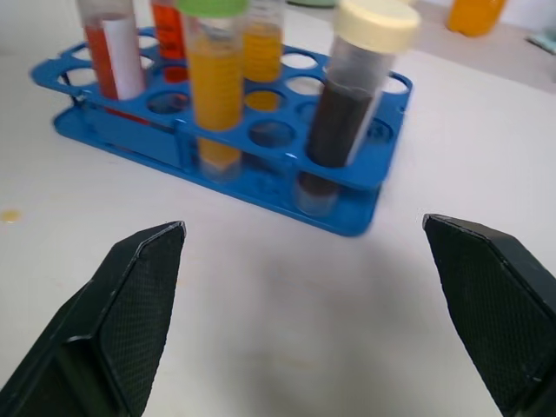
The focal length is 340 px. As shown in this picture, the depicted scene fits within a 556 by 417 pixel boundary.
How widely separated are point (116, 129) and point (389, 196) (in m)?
0.19

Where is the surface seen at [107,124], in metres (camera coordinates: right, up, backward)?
(-0.110, 0.055, -0.226)

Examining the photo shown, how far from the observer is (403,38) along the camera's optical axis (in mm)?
131

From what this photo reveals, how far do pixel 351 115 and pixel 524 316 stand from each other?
116 mm

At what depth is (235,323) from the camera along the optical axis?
0.16m

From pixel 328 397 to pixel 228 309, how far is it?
6.0cm

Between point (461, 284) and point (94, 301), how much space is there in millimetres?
79

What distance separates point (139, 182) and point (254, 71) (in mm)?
110

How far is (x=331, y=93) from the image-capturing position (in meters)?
0.16

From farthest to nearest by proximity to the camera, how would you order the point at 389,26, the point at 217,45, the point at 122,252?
1. the point at 217,45
2. the point at 389,26
3. the point at 122,252

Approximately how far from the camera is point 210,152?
0.689ft

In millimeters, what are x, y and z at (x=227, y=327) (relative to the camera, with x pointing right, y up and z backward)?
(-22, -56, -162)

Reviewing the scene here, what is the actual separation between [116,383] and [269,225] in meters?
0.15

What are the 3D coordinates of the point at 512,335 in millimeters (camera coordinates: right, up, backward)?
(46, -24, -65)

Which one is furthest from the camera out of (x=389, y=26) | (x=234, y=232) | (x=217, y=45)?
(x=234, y=232)

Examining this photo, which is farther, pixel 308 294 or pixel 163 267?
pixel 308 294

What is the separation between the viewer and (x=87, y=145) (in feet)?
0.82

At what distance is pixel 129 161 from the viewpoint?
0.795ft

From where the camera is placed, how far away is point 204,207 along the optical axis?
218 mm

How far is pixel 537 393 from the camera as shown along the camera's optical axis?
0.06m

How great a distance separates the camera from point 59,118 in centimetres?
25.9

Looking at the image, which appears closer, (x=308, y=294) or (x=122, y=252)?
(x=122, y=252)

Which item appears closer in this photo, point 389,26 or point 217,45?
point 389,26
